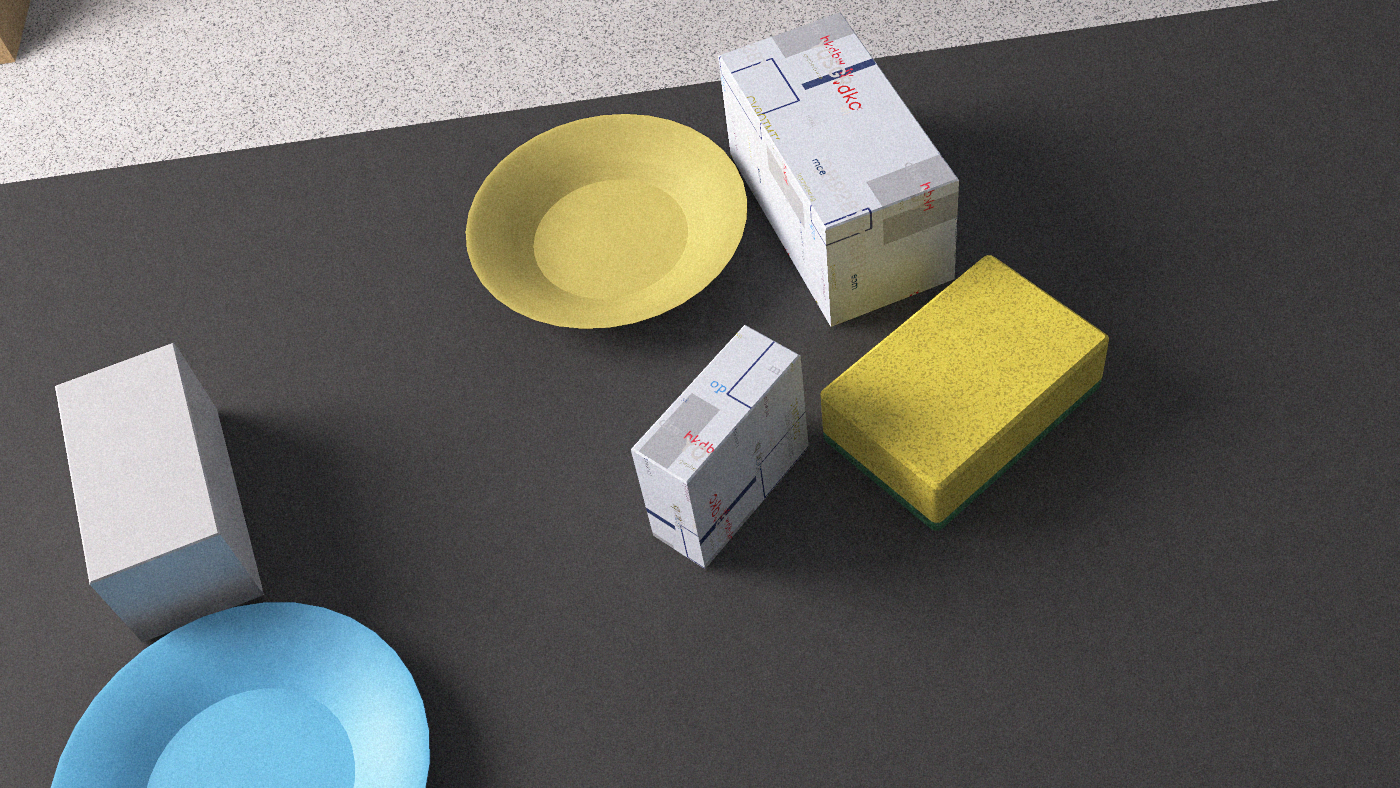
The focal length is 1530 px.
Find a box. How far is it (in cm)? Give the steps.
Position in the image: (155, 494)
Edge pixels: (119, 362), (185, 624)
Size in the image = sqrt((185 - 119)**2 + (624 - 362)**2) = 270 px
Real size ~ 12.7 cm
Depth = focal length * real size / size in the image = 1530 * 12.7 / 270 = 72.0 cm
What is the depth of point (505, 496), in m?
0.722
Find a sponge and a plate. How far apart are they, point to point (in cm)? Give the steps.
Sponge: at (963, 390), depth ~ 68.3 cm
Plate: at (606, 221), depth ~ 81.0 cm
Offset in the image plane ~ 18.9 cm
Depth offset = 81.0 - 68.3 = 12.7 cm
Total distance = sqrt(offset in the image plane**2 + depth offset**2) = sqrt(18.9**2 + 12.7**2) = 22.8 cm
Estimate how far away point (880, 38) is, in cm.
196.3
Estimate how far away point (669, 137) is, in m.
0.821
